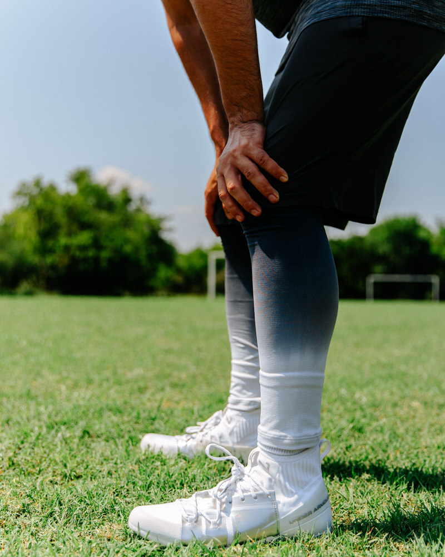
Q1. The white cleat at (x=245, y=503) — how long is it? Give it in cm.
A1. 28.7

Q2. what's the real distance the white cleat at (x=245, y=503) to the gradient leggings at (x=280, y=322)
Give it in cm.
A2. 26.5

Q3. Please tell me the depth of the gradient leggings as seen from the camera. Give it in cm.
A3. 102.9

